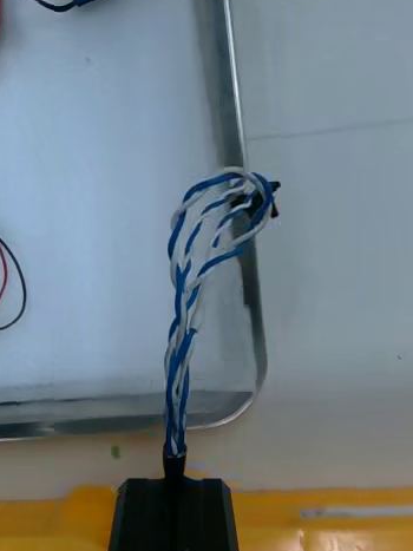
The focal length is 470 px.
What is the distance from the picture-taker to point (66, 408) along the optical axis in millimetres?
280

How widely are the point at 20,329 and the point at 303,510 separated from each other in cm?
20.3

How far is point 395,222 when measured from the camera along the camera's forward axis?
286 mm

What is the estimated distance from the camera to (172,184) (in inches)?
11.17

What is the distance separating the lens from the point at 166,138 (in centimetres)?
28.1

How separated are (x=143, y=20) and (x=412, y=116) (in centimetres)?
17.1

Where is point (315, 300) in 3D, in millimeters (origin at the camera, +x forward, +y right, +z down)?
(291, 67, 15)

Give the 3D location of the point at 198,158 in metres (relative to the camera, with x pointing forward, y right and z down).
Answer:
(0.282, -0.005, -0.071)

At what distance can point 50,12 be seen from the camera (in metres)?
0.277

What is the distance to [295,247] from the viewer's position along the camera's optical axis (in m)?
0.289

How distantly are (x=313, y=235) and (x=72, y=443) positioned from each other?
0.675ft

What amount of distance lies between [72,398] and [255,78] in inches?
8.95

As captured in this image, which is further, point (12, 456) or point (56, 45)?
point (12, 456)

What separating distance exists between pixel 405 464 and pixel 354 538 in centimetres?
8.3

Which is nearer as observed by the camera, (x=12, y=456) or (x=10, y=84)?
(x=10, y=84)

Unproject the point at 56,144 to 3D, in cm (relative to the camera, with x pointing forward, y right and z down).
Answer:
(28.4, -9.4, -8.2)

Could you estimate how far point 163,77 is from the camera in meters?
0.278

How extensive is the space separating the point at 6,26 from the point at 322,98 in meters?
0.201

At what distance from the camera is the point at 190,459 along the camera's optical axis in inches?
11.95

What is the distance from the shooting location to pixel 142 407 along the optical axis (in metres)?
0.276
